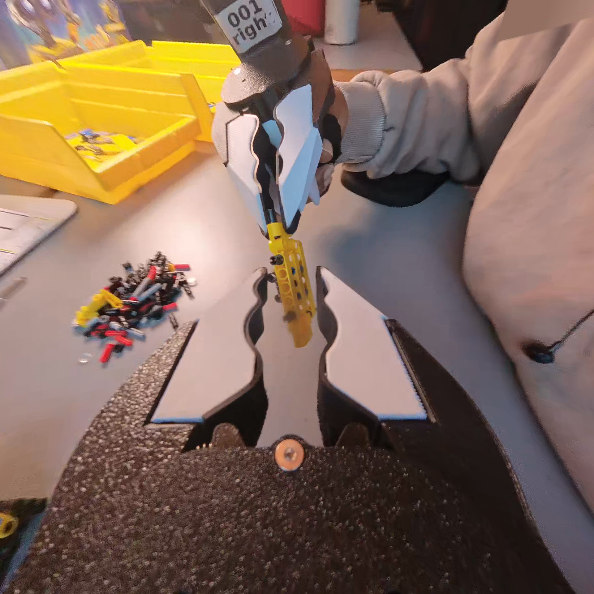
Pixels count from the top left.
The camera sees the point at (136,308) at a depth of 22.9 centimeters.
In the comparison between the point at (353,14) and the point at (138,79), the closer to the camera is the point at (138,79).
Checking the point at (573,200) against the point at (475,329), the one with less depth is the point at (573,200).
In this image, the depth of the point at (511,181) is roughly 19.9 centimeters.
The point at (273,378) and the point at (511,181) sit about 24.7 centimeters from each other.
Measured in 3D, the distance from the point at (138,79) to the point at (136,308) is 40.7 centimeters.
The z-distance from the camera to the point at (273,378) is 19.5 centimeters.
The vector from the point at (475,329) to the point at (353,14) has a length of 90.2 centimeters.
